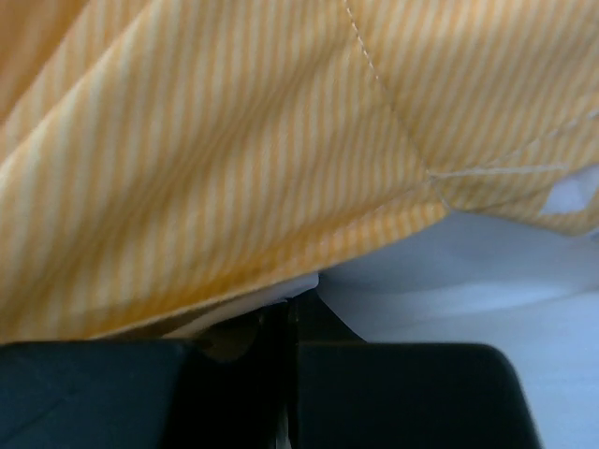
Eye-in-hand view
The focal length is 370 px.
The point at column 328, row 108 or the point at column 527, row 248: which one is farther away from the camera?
The point at column 527, row 248.
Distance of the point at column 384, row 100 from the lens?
11cm.
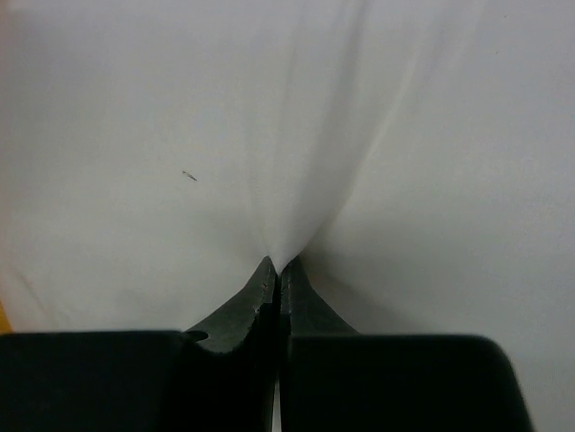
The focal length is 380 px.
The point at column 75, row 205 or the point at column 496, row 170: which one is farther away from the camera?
The point at column 75, row 205.
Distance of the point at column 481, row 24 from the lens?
13cm.
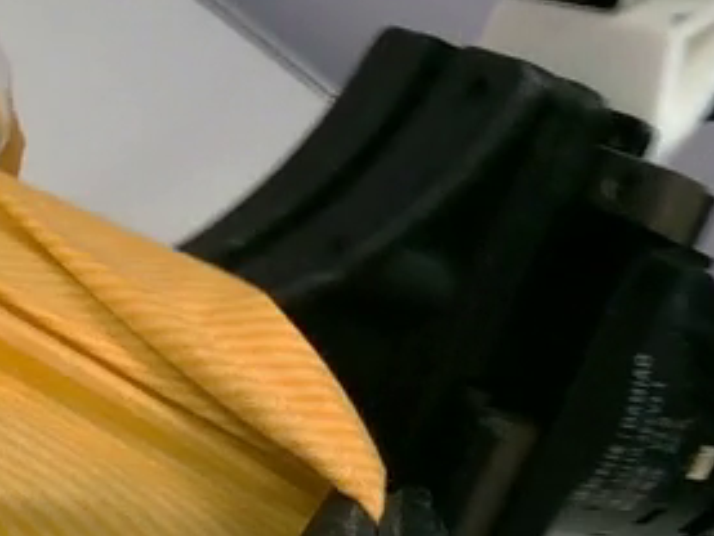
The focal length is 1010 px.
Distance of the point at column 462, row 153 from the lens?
16cm.
